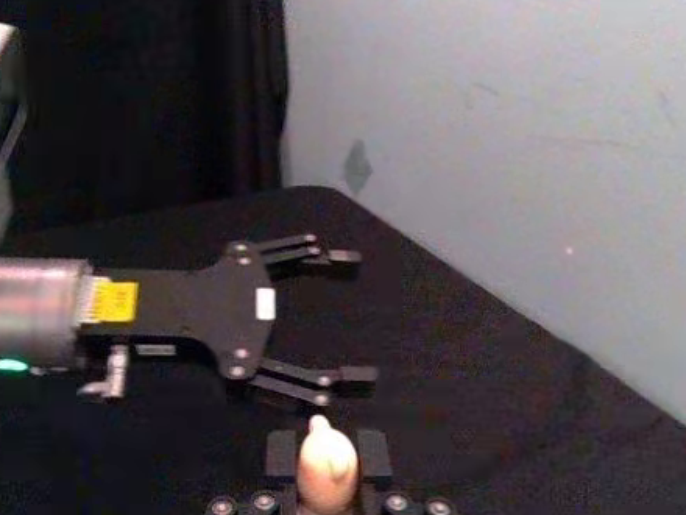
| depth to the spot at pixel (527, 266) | 54.8 cm. |
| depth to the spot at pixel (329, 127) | 81.1 cm. |
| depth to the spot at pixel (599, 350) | 49.9 cm. |
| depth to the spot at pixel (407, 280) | 61.0 cm. |
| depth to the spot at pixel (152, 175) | 89.3 cm. |
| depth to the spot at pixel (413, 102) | 63.8 cm. |
